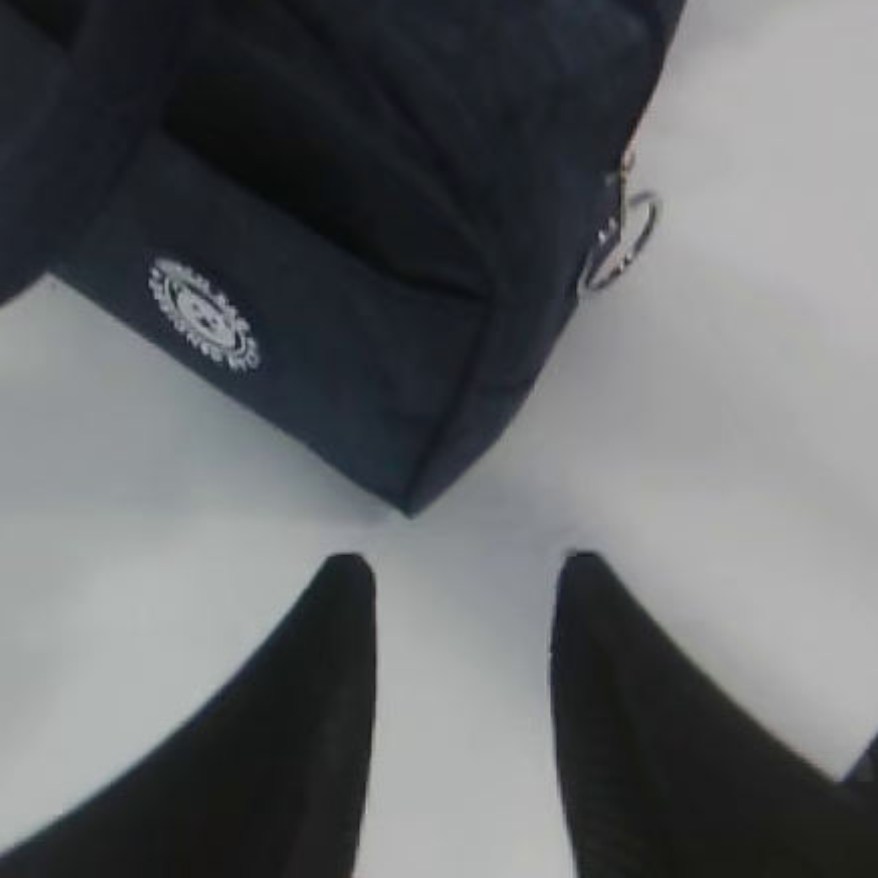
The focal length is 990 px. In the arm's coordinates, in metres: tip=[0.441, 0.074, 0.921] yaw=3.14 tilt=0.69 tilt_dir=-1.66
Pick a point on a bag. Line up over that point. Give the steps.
Bag: at (316, 143)
Spot straight below the gripper: (416, 658)
Error right in the picture ~ -0.023 m
Error up in the picture ~ 0.079 m
Picture right, in the arm's axes = (cos(yaw), sin(yaw)) = (cos(3.14), sin(3.14)) = (-1.000, 0.002)
Picture up, in the arm's axes = (-sin(yaw), cos(yaw)) = (-0.002, -1.000)
Move = error right * picture right + error up * picture up = -0.023 * (-1.000, 0.002) + 0.079 * (-0.002, -1.000) = (0.023, -0.079) m
New position = tip + move = (0.441, 0.074) + (0.023, -0.079) = (0.464, -0.005) m
Length of the move = sqrt(0.023**2 + (-0.079)**2) = 0.082 m
Lined up before the move (within 0.02 m)? 0.082 >= 0.02, so no
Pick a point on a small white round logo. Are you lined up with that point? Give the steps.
Small white round logo: at (203, 316)
Spot straight below the gripper: (416, 658)
Error right in the picture ~ -0.057 m
Error up in the picture ~ 0.081 m
Picture right, in the arm's axes = (cos(yaw), sin(yaw)) = (cos(3.14), sin(3.14)) = (-1.000, 0.002)
Picture up, in the arm's axes = (-sin(yaw), cos(yaw)) = (-0.002, -1.000)
Move = error right * picture right + error up * picture up = -0.057 * (-1.000, 0.002) + 0.081 * (-0.002, -1.000) = (0.057, -0.081) m
New position = tip + move = (0.441, 0.074) + (0.057, -0.081) = (0.498, -0.007) m
Length of the move = sqrt(0.057**2 + (-0.081)**2) = 0.099 m
Lined up (within 0.02 m)? 0.099 >= 0.02, so no
